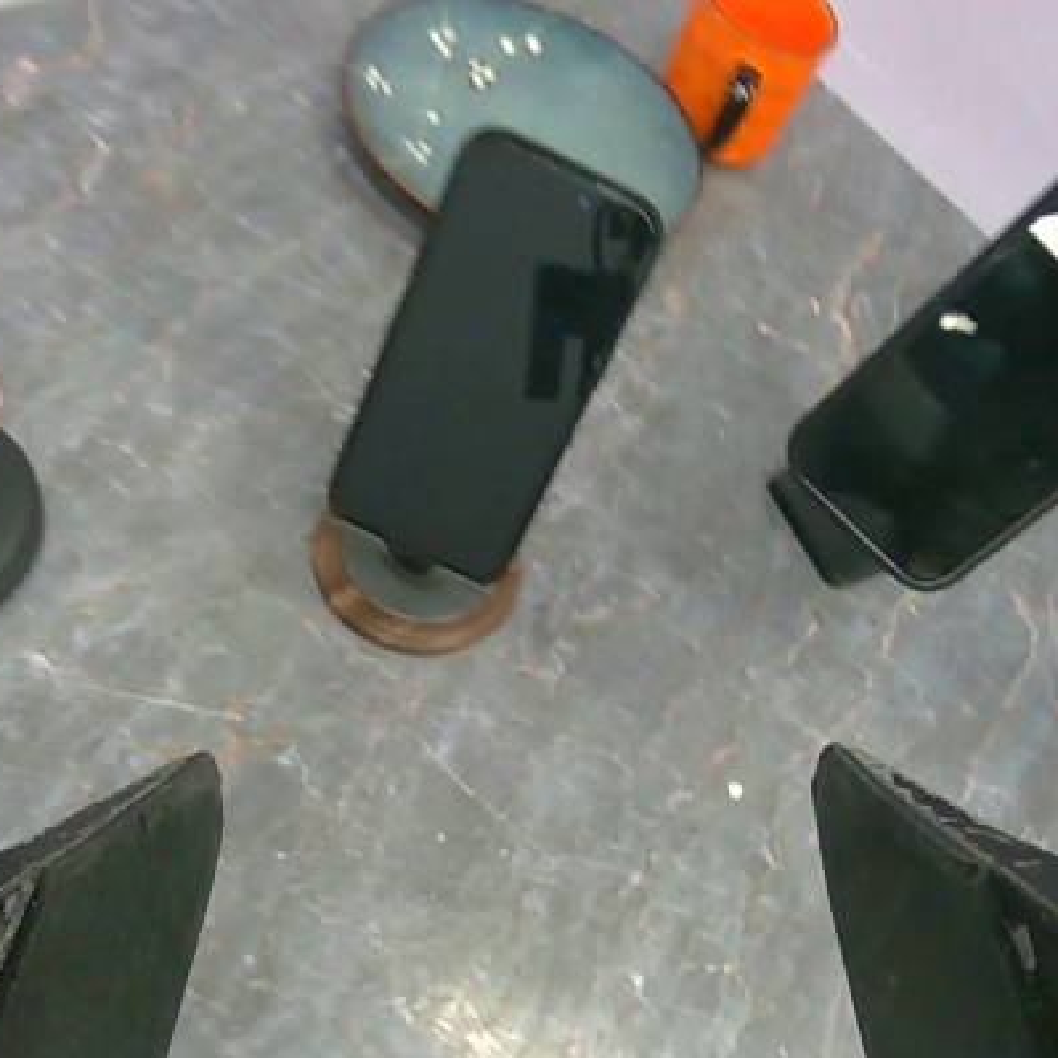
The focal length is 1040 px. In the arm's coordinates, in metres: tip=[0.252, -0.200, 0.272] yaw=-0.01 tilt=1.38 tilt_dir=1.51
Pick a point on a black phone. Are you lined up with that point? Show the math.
Black phone: at (539, 253)
Spot straight below the gripper: (327, 1029)
Offset right in the picture ≈ 0.035 m
Offset up in the picture ≈ 0.226 m
Picture right, in the arm's axes = (cos(yaw), sin(yaw)) = (cos(-0.01), sin(-0.01)) = (1.000, -0.010)
Picture up, in the arm's axes = (-sin(yaw), cos(yaw)) = (0.010, 1.000)
Move = offset right · picture right + offset up · picture up = 0.035 · (1.000, -0.010) + 0.226 · (0.010, 1.000) = (0.037, 0.226) m
Target = tip + move = (0.252, -0.200) + (0.037, 0.226) = (0.289, 0.026) m
Length of the move = √(0.037² + 0.226²) = 0.229 m
Lined up (within 0.02 m)? 0.229 ≥ 0.02, so no
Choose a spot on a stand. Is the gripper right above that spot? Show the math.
Stand: at (409, 608)
Spot straight below the gripper: (327, 1029)
Offset right in the picture ≈ 0.018 m
Offset up in the picture ≈ 0.169 m
Picture right, in the arm's axes = (cos(yaw), sin(yaw)) = (cos(-0.01), sin(-0.01)) = (1.000, -0.010)
Picture up, in the arm's axes = (-sin(yaw), cos(yaw)) = (0.010, 1.000)
Move = offset right · picture right + offset up · picture up = 0.018 · (1.000, -0.010) + 0.169 · (0.010, 1.000) = (0.020, 0.169) m
Target = tip + move = (0.252, -0.200) + (0.020, 0.169) = (0.272, -0.031) m
Length of the move = √(0.020² + 0.169²) = 0.170 m
Lined up (within 0.02 m)? 0.170 ≥ 0.02, so no
